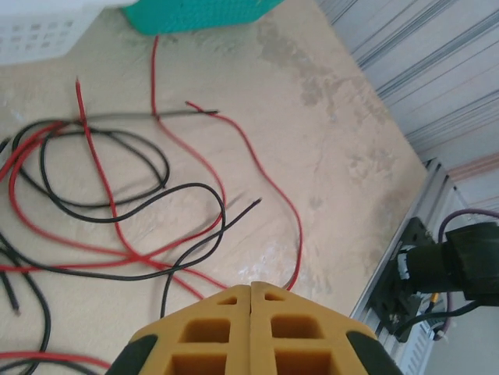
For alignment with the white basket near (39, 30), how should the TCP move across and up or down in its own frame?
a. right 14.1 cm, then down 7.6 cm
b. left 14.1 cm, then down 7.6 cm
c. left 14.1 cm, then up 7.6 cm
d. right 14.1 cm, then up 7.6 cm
c
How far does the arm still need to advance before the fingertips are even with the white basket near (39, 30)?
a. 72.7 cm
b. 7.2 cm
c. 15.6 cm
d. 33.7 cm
c
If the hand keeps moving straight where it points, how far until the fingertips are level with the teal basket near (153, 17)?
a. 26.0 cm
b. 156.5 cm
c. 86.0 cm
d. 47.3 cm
a
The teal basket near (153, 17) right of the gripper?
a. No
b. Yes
a
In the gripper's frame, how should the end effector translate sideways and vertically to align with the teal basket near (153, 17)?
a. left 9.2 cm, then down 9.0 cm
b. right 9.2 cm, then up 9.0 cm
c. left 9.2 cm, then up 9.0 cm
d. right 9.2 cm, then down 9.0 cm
c
